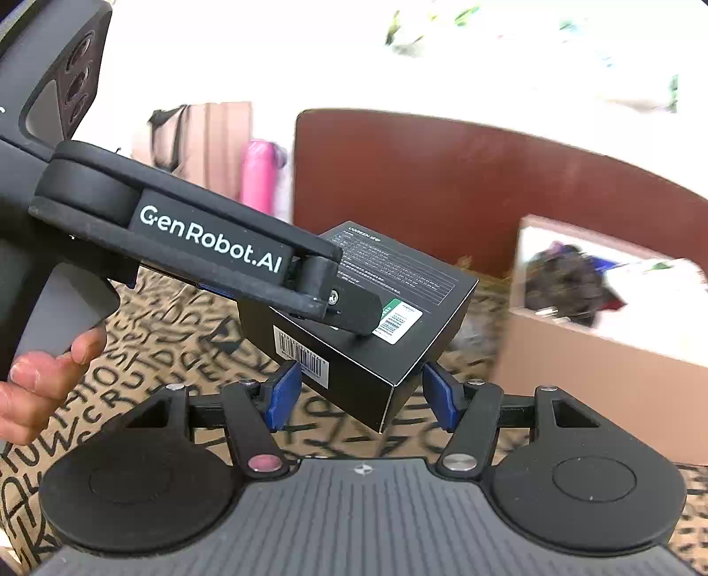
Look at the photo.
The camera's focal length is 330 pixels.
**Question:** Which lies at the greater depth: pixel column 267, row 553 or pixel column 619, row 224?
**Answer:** pixel column 619, row 224

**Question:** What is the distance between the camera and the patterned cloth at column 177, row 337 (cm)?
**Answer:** 33.1

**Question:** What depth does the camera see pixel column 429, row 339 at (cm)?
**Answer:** 13.2

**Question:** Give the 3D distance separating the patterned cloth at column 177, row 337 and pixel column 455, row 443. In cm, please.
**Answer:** 35.3

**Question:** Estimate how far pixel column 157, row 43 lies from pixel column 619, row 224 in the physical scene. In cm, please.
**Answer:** 109.1

